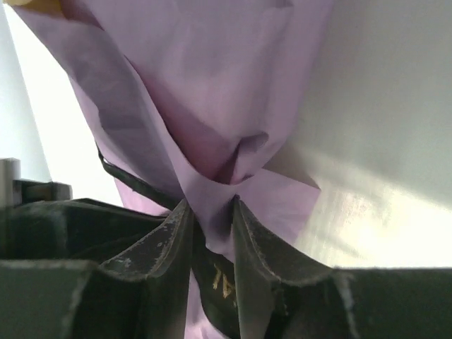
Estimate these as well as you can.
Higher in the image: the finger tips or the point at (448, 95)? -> the point at (448, 95)
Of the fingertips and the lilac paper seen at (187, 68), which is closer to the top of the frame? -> the lilac paper seen at (187, 68)
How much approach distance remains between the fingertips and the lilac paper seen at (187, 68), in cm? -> 4.3 cm
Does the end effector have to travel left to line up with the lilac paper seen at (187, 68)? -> yes
